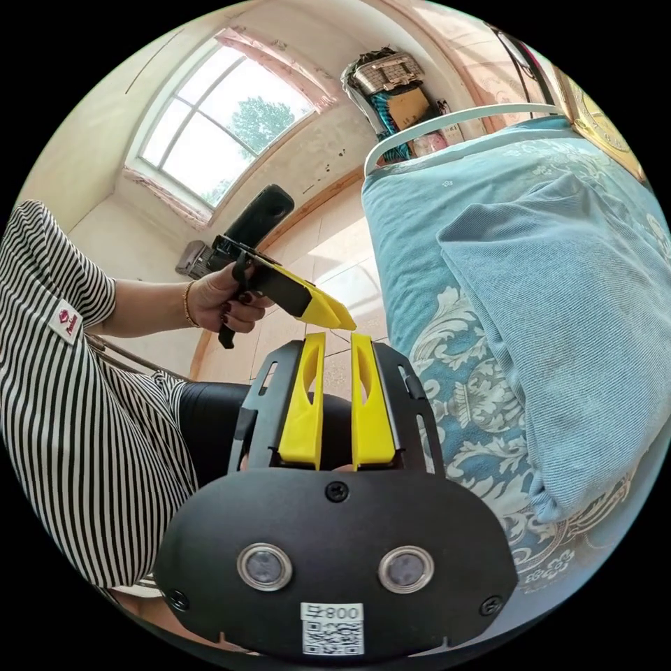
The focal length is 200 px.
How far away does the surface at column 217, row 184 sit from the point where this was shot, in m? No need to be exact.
2.03
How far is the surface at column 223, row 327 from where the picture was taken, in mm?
212
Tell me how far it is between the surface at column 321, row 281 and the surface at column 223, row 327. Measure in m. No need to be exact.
1.38
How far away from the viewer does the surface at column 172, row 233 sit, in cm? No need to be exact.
230
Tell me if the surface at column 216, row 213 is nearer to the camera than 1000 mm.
no
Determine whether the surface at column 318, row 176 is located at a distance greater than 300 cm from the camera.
no
